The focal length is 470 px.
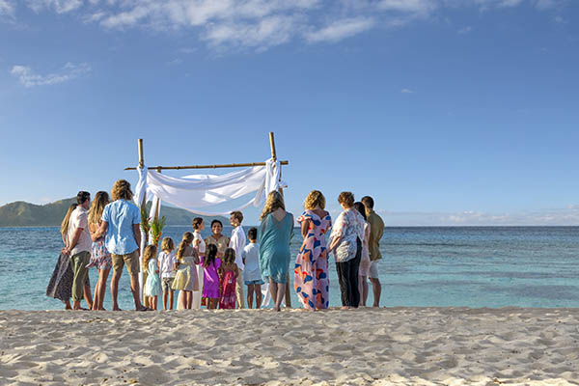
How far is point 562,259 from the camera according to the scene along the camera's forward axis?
2342cm

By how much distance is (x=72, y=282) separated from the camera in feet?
21.1

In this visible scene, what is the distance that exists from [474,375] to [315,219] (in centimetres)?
280

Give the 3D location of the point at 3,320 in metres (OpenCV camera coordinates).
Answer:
(-3.15, 1.41, 5.20)

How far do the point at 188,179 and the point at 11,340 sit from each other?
477 centimetres

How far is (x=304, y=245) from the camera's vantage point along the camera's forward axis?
575 cm

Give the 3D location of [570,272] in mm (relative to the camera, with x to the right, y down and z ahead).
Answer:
(10371, 2935, 17375)

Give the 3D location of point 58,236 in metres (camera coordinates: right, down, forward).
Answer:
(-27.00, 5.13, 55.06)

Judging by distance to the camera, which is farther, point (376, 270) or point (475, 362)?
point (376, 270)

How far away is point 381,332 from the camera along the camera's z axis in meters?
4.40

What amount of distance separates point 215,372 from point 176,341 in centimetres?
98

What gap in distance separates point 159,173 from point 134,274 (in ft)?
10.8

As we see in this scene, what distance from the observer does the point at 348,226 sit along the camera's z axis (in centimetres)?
582

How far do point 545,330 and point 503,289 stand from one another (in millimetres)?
10505

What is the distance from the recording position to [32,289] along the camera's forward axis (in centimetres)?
1391

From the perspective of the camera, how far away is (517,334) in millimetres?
4340

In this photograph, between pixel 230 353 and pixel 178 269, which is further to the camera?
pixel 178 269

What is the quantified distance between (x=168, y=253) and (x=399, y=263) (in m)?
17.5

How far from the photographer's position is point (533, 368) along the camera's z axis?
3.41 m

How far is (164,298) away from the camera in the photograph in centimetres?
750

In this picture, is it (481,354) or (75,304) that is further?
(75,304)

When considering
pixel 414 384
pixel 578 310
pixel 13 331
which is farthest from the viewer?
pixel 578 310

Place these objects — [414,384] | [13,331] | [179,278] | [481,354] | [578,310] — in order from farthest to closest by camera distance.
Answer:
[179,278] → [578,310] → [13,331] → [481,354] → [414,384]
